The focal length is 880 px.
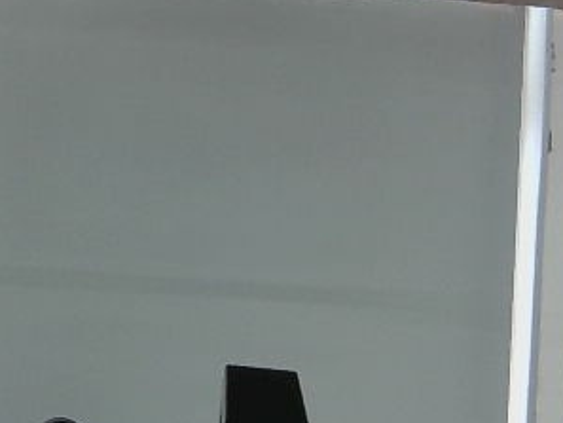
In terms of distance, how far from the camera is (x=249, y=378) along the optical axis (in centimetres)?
32.0

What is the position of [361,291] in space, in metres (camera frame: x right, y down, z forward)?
(0.219, 0.220, 2.449)

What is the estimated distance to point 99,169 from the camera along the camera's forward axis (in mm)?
2415

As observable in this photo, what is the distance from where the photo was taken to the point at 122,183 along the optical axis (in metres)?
2.42

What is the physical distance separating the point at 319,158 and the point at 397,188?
0.23 metres

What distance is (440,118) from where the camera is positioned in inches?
97.61

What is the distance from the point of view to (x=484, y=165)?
2482mm

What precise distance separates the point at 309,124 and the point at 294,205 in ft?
0.75

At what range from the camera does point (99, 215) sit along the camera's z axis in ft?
7.91

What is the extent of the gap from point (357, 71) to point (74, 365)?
112.6 cm

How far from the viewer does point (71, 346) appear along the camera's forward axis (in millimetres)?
2394

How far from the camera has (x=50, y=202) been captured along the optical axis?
240.4cm

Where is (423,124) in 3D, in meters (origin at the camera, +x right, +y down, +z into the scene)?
(0.392, -0.241, 2.476)

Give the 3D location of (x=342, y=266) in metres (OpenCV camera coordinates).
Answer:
(0.167, 0.152, 2.448)

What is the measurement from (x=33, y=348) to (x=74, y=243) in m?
0.31

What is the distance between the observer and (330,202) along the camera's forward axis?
8.045 feet
